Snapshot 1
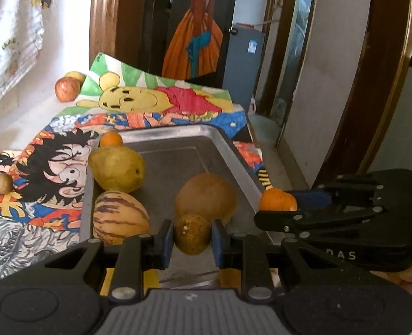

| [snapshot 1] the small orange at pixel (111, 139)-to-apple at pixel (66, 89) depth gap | 130 mm. |
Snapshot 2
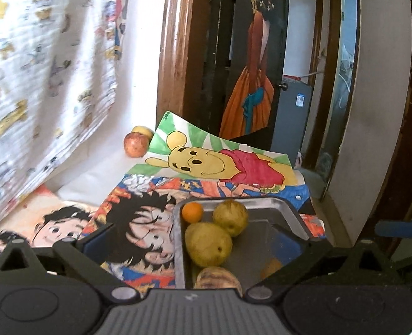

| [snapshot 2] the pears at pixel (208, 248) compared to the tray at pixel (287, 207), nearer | The pears. |
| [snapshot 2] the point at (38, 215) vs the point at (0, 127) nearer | The point at (0, 127). |
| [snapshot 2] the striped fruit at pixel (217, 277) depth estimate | 201 mm. |
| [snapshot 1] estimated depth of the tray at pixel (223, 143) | 348 mm. |
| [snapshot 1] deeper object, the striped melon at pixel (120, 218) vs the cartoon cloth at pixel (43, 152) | The cartoon cloth. |
